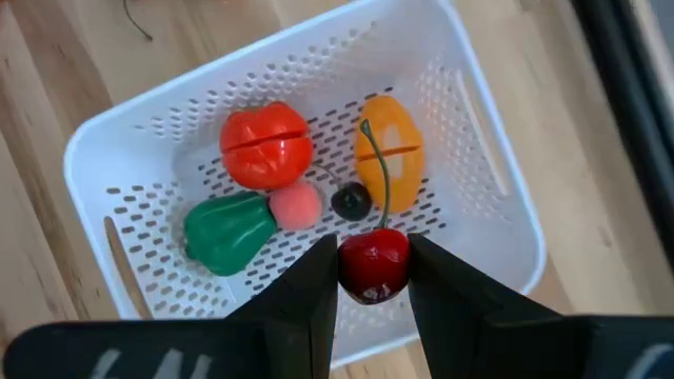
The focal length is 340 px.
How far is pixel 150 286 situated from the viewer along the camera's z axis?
7.13 inches

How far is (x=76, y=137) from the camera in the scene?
0.520 ft

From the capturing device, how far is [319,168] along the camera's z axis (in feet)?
0.775

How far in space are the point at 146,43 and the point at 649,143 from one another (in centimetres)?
34.6

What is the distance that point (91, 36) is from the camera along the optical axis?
9.62 inches

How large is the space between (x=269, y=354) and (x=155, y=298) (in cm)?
17.5

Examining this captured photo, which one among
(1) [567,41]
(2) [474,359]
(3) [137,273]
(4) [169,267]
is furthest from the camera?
(1) [567,41]

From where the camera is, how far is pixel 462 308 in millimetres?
65

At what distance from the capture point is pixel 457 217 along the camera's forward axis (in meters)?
0.230

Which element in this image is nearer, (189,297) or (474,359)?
(474,359)

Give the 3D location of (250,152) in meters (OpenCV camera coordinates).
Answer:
(-0.052, -0.021, 0.190)

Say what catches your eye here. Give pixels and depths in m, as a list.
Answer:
- tupperware (476,212): 0.203 m
- cherry (374,264): 0.090 m

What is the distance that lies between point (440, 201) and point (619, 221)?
0.403 feet

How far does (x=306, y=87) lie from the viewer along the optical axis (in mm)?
209

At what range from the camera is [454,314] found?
0.068 metres

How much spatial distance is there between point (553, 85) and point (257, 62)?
0.194m

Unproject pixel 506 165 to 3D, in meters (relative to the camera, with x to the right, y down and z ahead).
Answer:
(0.072, -0.011, 0.151)

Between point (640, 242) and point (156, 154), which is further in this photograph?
point (640, 242)
